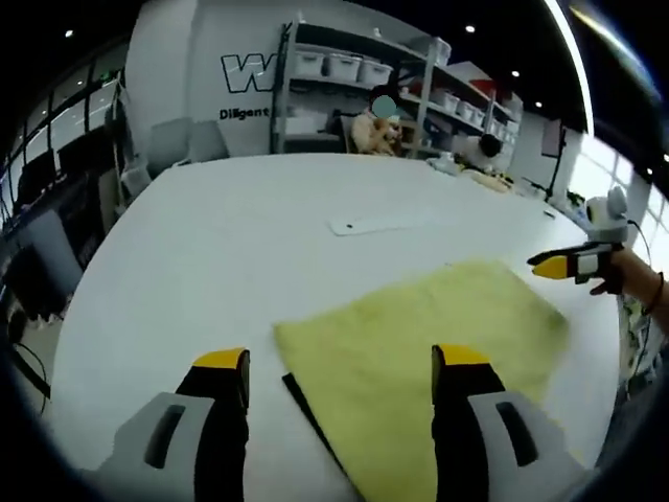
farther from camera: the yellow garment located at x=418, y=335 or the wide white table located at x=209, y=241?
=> The wide white table.
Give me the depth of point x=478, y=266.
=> ~0.308 metres.
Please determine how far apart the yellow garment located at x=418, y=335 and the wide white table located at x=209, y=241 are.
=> ~0.305 metres.
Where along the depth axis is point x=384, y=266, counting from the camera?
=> ~0.291 metres.
